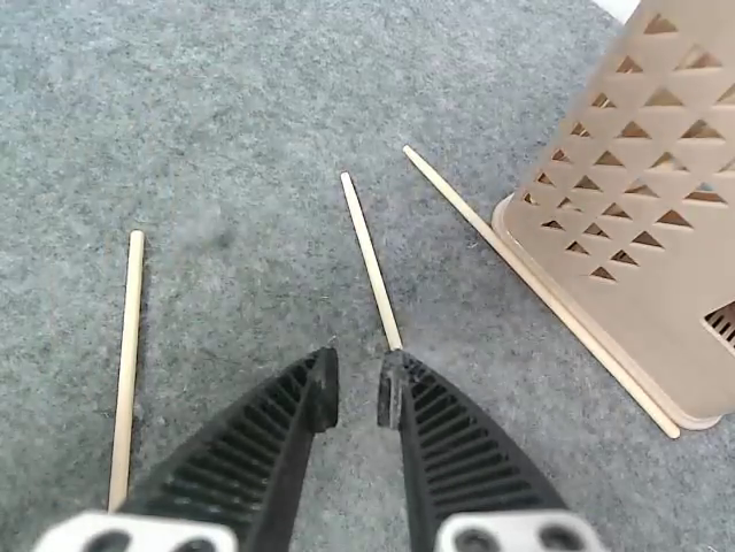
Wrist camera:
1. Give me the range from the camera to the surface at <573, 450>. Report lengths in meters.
0.229m.
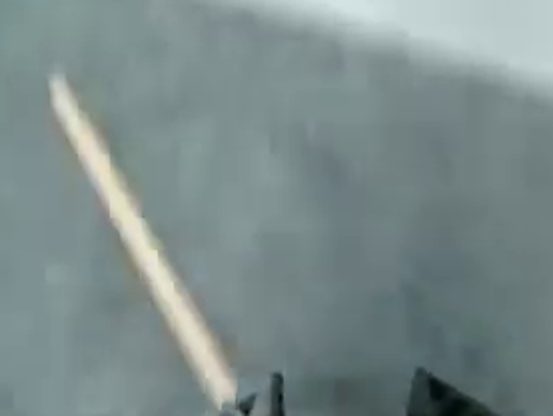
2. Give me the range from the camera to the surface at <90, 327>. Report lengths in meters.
0.187m.
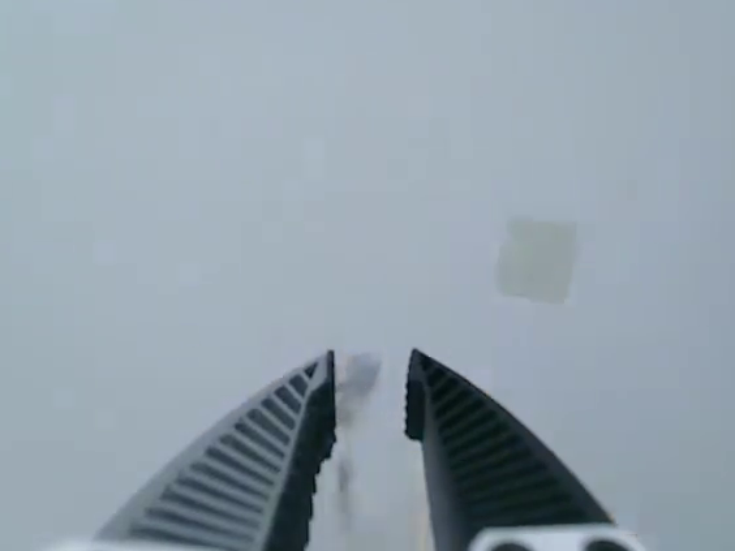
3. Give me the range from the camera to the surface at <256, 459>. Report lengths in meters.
0.096m.
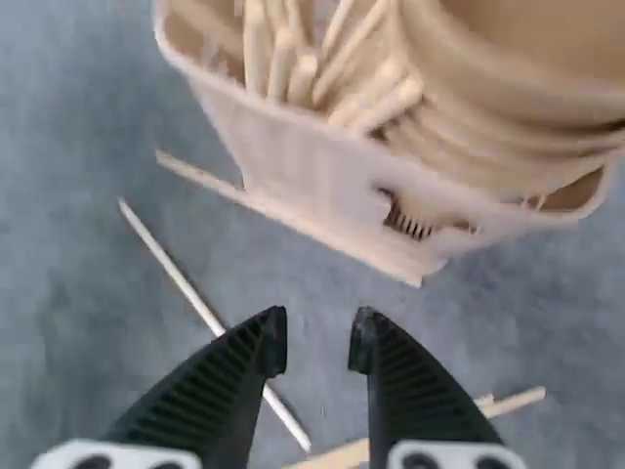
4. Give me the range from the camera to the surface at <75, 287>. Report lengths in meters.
0.273m.
